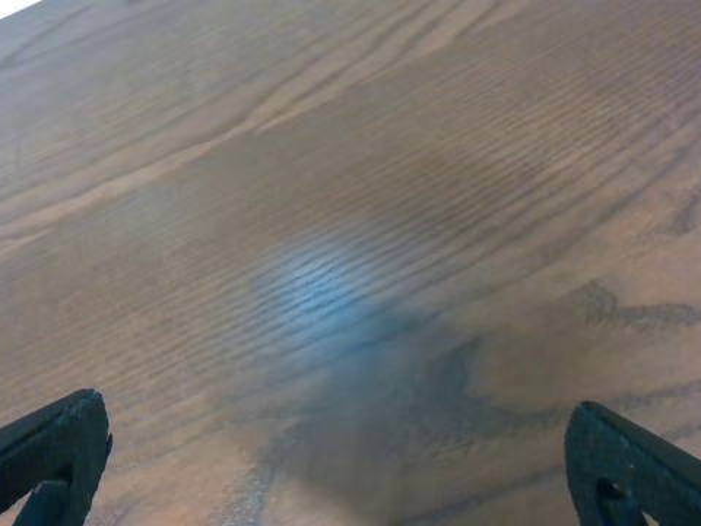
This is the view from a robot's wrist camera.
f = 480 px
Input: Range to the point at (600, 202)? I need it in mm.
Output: 220 mm
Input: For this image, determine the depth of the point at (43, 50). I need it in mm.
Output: 417 mm
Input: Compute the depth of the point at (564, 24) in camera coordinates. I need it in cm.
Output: 28.7 cm
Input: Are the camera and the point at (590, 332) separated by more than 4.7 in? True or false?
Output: true
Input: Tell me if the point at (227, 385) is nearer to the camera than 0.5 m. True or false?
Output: true
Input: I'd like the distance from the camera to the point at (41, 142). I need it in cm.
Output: 34.1 cm
